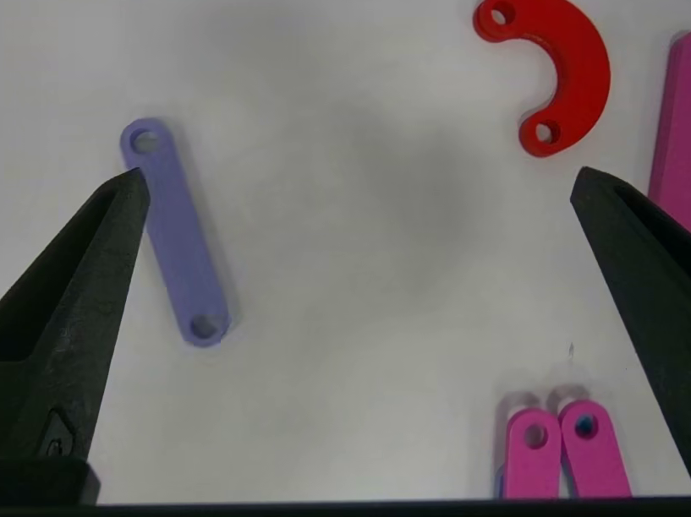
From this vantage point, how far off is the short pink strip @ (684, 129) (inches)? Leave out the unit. 8.6
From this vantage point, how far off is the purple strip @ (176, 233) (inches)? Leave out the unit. 7.9
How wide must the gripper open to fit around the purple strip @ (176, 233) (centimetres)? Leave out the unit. 1.9
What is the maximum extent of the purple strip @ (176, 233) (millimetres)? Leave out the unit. 88
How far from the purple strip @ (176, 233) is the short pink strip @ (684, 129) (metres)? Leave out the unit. 0.205
